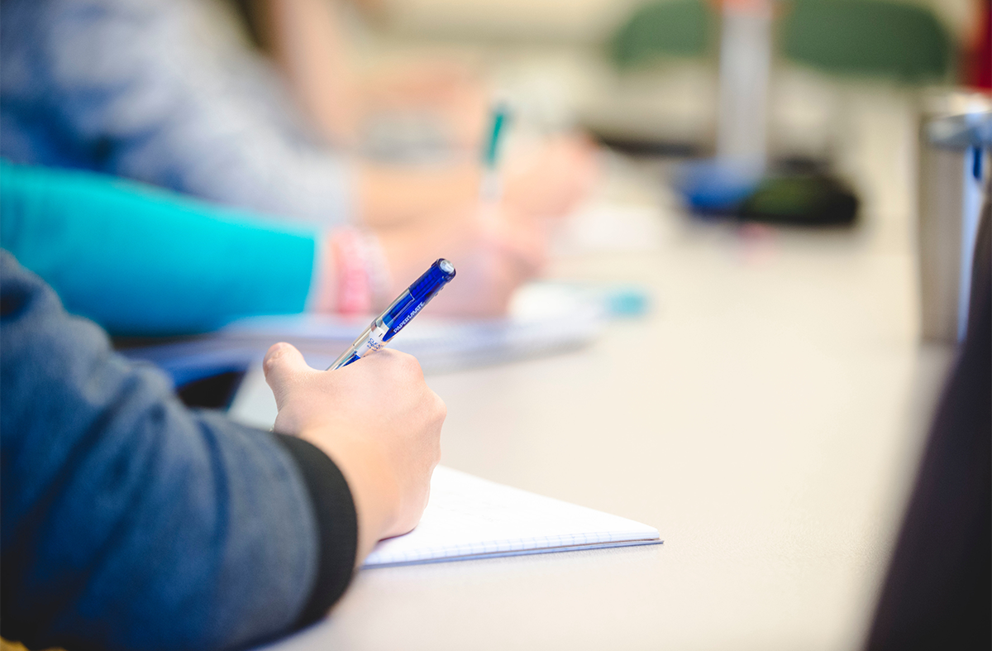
Question: Please determine whether the green pen seen at (493,155) is closer to the camera than the spiral notebook seen at (502,526).
A) No B) Yes
Answer: A)

Question: In terms of distance to the camera, which is greater: the blurred notebook seen at (418,338) or the blue ballpoint pen seen at (398,313)?
A) the blurred notebook B) the blue ballpoint pen
Answer: A)

Question: How far apart are the green pen seen at (493,155) and the blurred notebook seen at (418,338) in real space, point to point?
A) 23.3 centimetres B) 97.9 centimetres C) 47.8 centimetres D) 11.4 centimetres
Answer: A)

